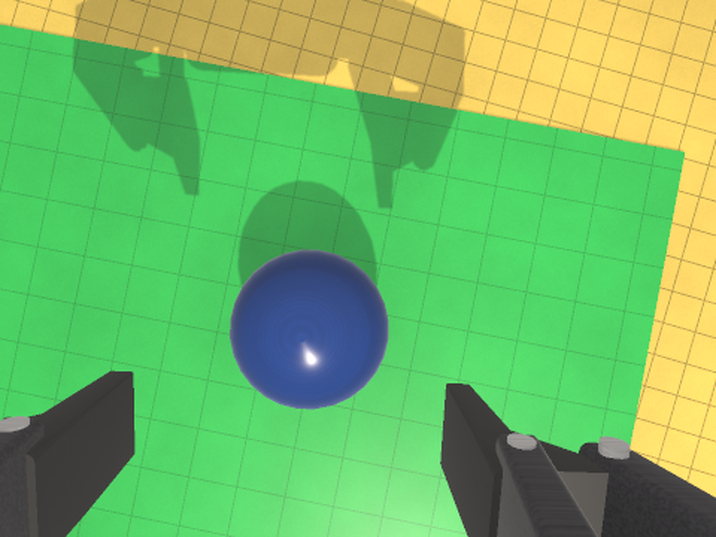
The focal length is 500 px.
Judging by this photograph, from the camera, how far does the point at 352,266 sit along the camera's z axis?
0.567 feet

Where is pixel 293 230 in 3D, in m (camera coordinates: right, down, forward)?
(-0.027, -0.016, 0.210)

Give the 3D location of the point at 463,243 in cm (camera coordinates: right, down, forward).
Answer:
(4.4, -1.0, 21.0)

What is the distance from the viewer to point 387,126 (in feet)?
0.691

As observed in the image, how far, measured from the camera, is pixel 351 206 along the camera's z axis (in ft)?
0.689

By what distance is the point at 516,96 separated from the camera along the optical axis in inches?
8.35

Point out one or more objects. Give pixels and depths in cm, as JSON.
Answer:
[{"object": "ball", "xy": [309, 328], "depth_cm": 15.3}]

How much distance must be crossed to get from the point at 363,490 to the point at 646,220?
0.163 meters

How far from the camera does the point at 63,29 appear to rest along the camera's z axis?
213 mm

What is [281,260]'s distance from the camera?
16.9cm

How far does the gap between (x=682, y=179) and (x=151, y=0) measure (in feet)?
0.779

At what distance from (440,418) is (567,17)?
177 mm

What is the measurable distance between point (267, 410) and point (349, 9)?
0.173 metres

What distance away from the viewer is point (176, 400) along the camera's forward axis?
20.9cm

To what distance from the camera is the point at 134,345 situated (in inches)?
8.23
